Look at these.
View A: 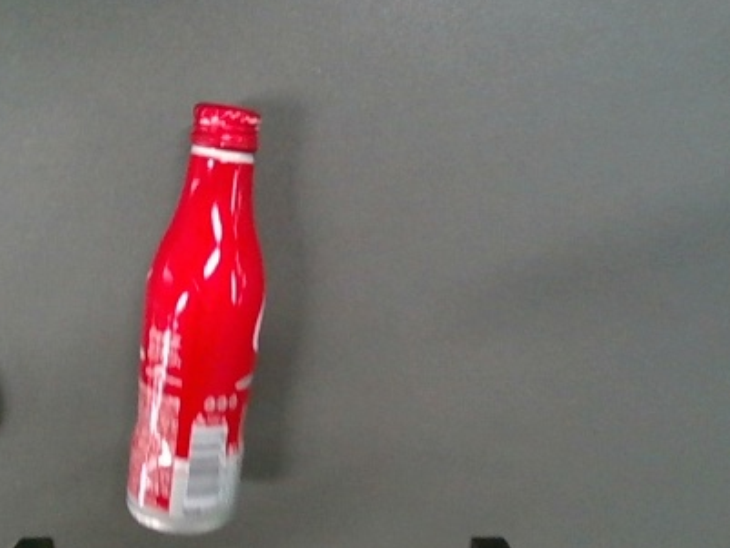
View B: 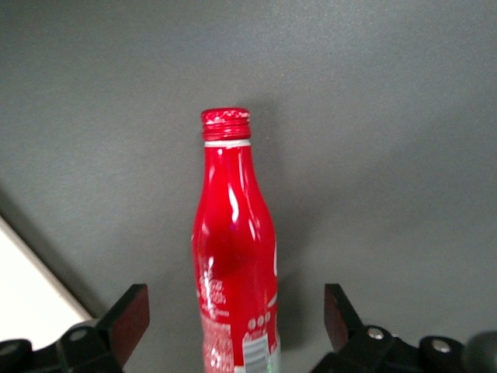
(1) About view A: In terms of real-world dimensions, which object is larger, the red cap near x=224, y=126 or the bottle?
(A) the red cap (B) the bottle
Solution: B
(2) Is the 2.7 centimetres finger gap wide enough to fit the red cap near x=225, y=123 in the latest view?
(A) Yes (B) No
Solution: A
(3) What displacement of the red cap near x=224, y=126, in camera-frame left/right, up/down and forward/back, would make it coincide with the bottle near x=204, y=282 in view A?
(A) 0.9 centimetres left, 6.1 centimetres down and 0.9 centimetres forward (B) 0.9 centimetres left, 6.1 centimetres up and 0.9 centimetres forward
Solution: A
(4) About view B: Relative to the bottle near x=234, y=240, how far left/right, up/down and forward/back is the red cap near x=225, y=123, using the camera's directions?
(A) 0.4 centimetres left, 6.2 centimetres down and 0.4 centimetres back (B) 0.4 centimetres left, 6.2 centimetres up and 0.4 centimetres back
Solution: B
